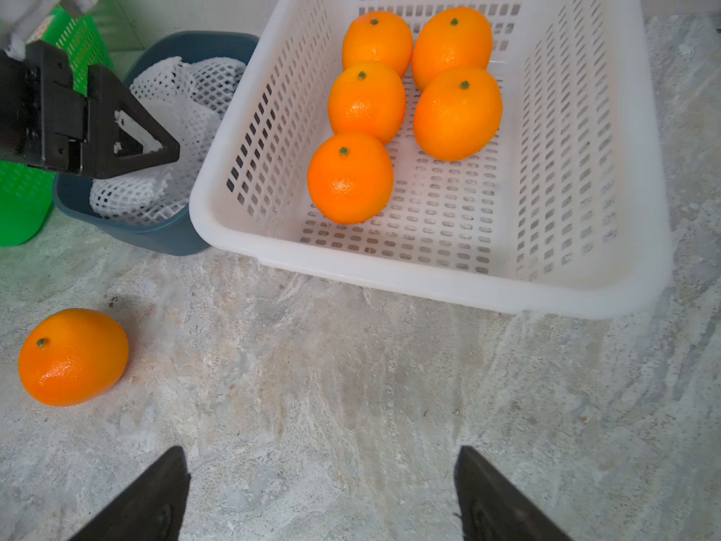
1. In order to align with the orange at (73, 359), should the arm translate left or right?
left
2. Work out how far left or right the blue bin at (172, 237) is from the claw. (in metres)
left: 0.133 m
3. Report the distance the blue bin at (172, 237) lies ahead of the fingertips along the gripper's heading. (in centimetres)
20.2 cm
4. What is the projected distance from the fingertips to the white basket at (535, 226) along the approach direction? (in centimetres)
17.3 cm
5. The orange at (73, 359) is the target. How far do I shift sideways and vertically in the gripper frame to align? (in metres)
left: 0.193 m, then down: 0.067 m
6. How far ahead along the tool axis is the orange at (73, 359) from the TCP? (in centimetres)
12.6 cm
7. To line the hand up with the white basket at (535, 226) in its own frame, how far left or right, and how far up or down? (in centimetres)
right: 17.1 cm, then up: 2.0 cm
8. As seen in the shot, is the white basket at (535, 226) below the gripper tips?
no
